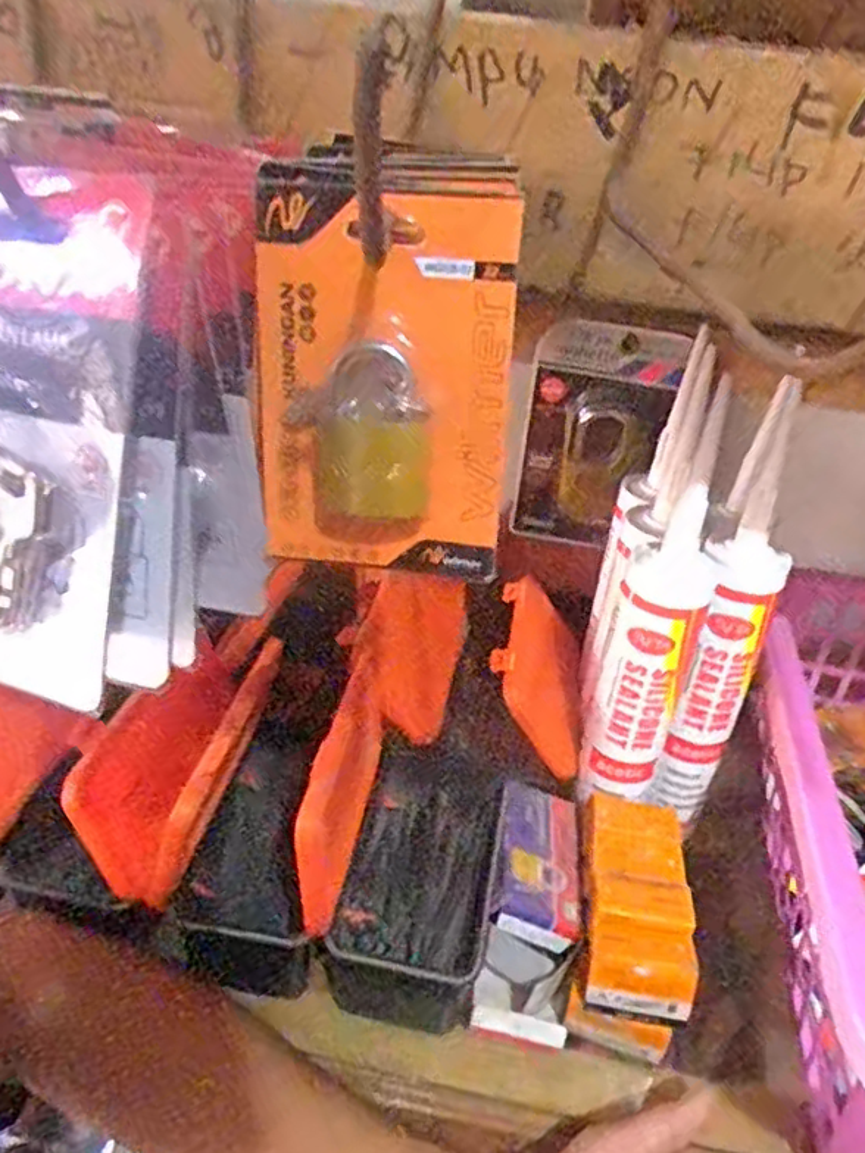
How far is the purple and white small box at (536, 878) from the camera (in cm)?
47.3
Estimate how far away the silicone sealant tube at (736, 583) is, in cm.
49.0
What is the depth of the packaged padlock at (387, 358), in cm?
22.3
